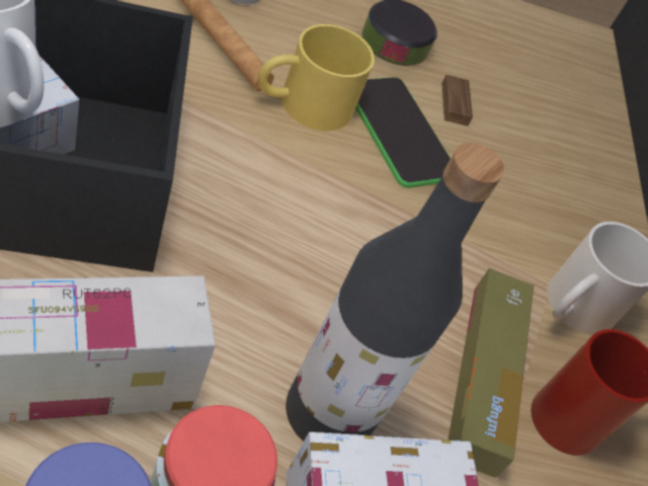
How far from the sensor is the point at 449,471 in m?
0.629

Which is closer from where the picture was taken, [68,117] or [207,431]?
[207,431]

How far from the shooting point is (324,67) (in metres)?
0.949

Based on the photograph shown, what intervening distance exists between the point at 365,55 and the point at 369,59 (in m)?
0.011

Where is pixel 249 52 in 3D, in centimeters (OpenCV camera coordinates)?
(-7.9, -20.2, 92.5)

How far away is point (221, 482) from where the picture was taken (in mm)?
543

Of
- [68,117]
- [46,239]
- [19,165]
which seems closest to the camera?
[19,165]

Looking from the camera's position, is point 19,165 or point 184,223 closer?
point 19,165

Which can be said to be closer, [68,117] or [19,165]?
[19,165]

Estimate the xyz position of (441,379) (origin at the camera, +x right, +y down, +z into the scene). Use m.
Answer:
(0.103, 0.119, 0.765)

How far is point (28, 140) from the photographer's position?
749 mm

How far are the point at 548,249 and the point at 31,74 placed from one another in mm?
532

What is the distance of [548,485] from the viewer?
0.728m

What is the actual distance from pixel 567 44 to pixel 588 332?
1.544 ft

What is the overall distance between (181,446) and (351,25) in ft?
2.103

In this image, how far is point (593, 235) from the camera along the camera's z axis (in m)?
0.831

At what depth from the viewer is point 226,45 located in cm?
93.2

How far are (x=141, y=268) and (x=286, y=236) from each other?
14.2 cm

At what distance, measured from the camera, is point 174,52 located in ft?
2.649

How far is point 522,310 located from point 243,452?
33.6 cm

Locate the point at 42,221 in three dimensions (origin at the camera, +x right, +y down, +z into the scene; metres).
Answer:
(-0.224, -0.017, 0.695)

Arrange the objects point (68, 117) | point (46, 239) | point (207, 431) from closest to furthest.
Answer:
point (207, 431)
point (46, 239)
point (68, 117)

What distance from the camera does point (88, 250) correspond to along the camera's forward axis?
725 millimetres
